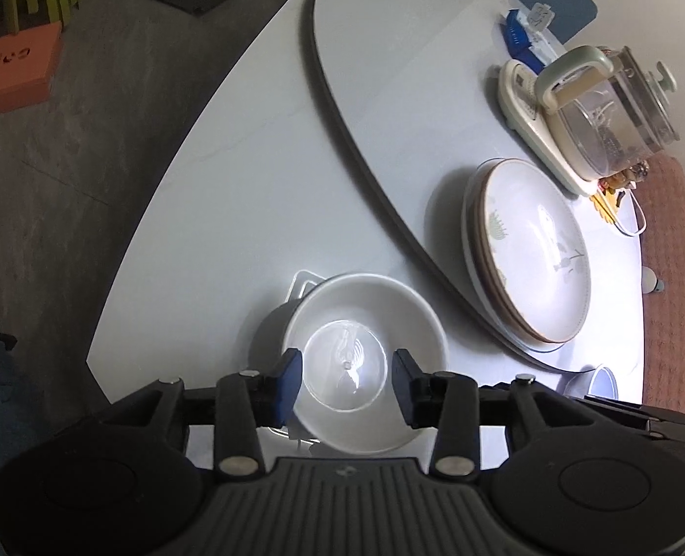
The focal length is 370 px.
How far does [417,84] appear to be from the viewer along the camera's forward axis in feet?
1.200

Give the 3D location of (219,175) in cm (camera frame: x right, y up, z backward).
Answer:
(-9.4, 7.8, -26.6)

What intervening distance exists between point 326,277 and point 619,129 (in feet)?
1.337

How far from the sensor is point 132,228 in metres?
0.901

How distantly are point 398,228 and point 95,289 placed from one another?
0.869 metres

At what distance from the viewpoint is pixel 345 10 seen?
0.355 metres

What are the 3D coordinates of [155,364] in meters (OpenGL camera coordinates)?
(-0.123, -0.057, -0.216)

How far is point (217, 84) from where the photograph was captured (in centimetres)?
111.0

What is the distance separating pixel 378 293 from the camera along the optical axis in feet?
0.768

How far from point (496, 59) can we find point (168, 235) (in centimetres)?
55.0

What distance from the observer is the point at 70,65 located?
866 mm

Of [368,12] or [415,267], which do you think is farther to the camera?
[368,12]

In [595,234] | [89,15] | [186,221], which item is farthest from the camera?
[89,15]

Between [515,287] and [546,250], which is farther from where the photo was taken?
[546,250]

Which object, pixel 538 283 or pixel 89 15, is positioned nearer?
pixel 538 283

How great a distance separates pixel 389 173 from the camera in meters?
0.312

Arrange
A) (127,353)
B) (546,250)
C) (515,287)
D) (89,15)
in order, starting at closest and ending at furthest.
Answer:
(127,353)
(515,287)
(546,250)
(89,15)

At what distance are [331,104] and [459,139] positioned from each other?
0.151 m

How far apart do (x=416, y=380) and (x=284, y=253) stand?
18.3 cm

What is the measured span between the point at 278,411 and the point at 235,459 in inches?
1.60

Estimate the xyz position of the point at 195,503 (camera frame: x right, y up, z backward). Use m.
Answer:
(-0.024, -0.037, -0.048)

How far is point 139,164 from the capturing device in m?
0.941

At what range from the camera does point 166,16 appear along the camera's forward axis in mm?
1071
